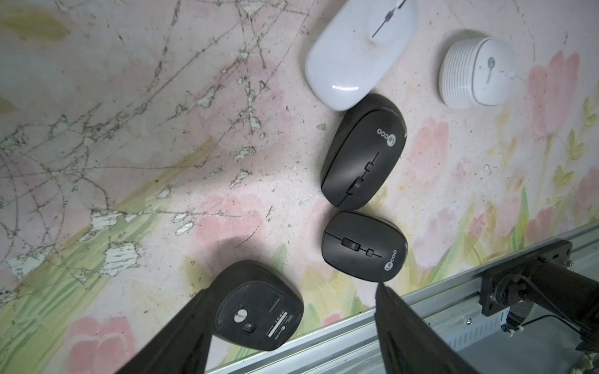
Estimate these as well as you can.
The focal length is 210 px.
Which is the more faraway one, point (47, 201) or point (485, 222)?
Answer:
Point (485, 222)
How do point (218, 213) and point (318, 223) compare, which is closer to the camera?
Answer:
Point (218, 213)
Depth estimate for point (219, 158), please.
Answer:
16.4 cm
